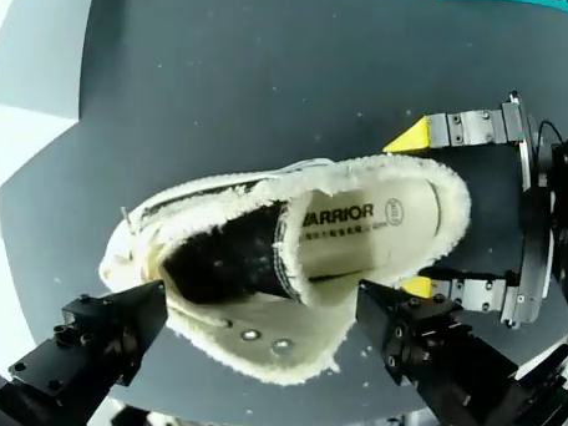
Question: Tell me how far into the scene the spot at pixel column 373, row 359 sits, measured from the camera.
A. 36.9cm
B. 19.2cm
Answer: B. 19.2cm

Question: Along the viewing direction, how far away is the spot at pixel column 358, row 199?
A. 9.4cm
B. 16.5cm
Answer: B. 16.5cm

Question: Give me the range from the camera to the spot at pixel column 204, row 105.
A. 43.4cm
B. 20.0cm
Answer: B. 20.0cm

